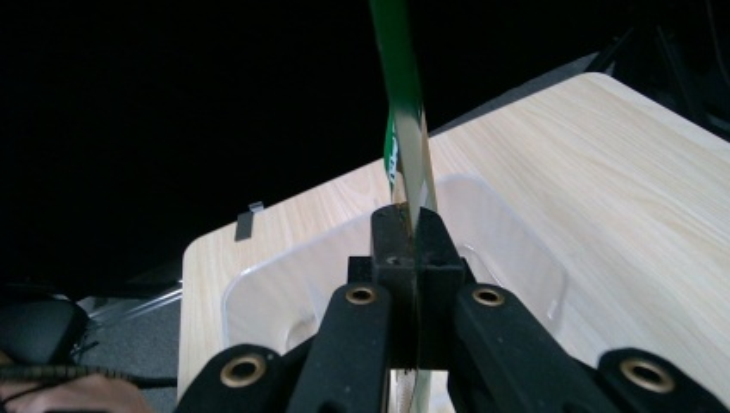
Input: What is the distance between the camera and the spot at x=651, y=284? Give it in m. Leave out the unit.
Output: 0.309
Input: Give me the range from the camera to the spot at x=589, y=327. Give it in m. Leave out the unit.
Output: 0.301
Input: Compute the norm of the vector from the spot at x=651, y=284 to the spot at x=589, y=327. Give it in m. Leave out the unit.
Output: 0.066
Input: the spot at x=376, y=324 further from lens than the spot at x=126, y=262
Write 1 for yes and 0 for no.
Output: 0
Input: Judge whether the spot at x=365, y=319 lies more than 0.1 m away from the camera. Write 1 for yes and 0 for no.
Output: 0
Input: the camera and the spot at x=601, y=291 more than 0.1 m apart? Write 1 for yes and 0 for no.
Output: 1
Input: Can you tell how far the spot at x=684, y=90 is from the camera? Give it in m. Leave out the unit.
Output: 1.134
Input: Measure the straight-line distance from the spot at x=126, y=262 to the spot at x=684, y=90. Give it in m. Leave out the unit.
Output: 1.773
